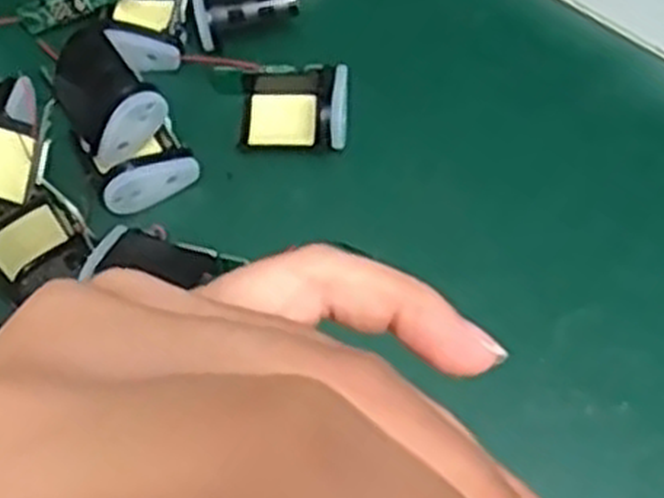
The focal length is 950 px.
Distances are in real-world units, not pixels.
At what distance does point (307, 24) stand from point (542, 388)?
17.7 centimetres

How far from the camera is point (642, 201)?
34.8 cm

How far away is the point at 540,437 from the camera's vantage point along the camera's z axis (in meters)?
0.316

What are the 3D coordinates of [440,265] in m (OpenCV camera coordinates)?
(0.039, 0.006, 0.342)

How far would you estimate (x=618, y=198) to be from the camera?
0.349m

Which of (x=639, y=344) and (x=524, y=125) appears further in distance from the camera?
(x=524, y=125)

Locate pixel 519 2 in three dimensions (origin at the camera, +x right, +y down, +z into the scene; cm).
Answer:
(7.7, -10.2, 38.6)

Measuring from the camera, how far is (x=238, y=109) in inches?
14.56

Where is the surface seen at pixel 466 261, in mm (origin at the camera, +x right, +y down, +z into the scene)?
(49, 4, 343)

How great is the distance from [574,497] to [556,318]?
62 mm

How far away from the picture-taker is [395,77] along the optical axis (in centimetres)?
37.5

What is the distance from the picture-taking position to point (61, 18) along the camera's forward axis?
1.254 feet

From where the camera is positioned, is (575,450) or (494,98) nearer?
(575,450)

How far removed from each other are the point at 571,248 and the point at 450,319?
0.635 ft

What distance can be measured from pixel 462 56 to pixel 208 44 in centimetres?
10.2

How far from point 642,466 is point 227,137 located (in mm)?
190

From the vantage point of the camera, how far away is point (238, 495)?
101mm

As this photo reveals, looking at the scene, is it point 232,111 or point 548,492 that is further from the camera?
point 232,111

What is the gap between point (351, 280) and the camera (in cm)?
16.6

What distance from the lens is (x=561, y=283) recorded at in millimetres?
338
